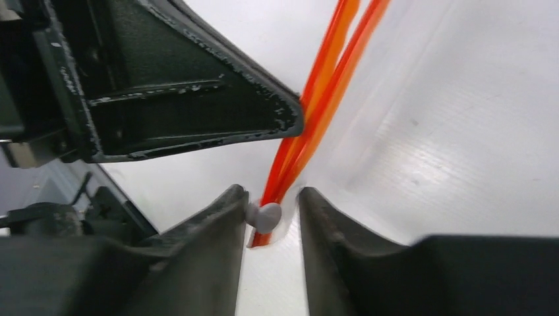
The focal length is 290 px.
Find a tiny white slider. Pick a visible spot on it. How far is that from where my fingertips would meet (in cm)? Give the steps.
Where the fingertips would meet: pixel (272, 191), depth ≈ 14.9 cm
Tiny white slider: pixel (264, 216), depth ≈ 12.9 cm
Forward = object depth - fingertip depth = 12.9 - 14.9 = -2.0 cm
Right of the fingertips ≈ -0.4 cm
Down from the fingertips ≈ 0.9 cm
Straight-line distance = √(forward² + right² + down²) = √((-2.0)² + (-0.4)² + 0.9²) = 2.2 cm
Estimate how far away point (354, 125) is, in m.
0.318
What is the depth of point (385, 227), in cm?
28.8
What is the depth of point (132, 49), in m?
0.108
